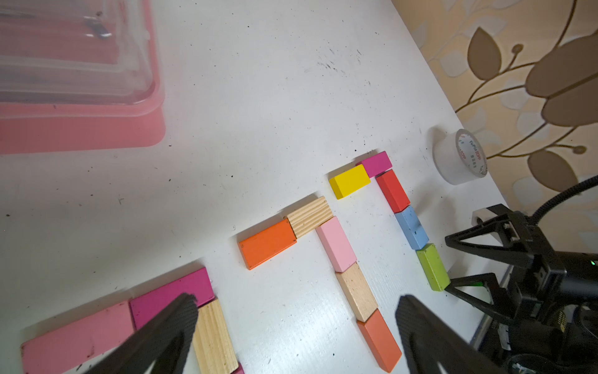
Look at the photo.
Q: From the wrist camera view, how far is the green block at x=439, y=279 from the fingertips (centimeters)?
A: about 32.2 cm
Q: Checking: how far is the blue block at x=408, y=218 from my camera right now (centimeters)?
A: about 32.9 cm
Q: can u tell if the red block at x=395, y=195 is left or right of gripper
A: right
